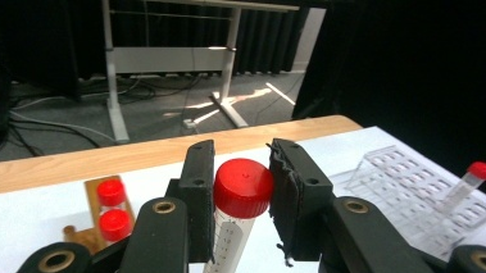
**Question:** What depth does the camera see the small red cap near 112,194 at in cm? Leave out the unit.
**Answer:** 20.5

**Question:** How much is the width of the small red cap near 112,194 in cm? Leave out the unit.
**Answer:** 1.9

